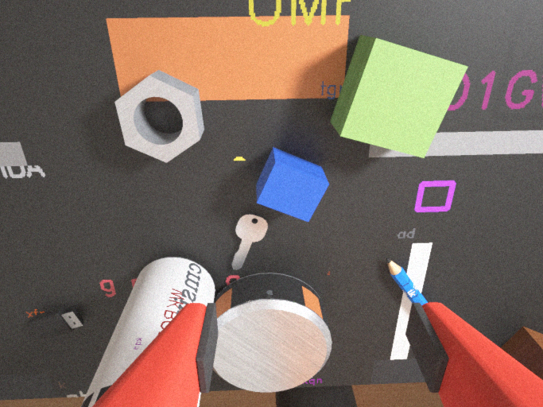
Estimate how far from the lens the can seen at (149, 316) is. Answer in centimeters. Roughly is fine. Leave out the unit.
20

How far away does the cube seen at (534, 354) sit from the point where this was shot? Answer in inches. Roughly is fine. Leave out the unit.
11

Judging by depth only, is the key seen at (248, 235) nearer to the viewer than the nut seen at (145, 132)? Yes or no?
No.

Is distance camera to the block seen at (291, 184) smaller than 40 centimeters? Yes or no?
Yes.

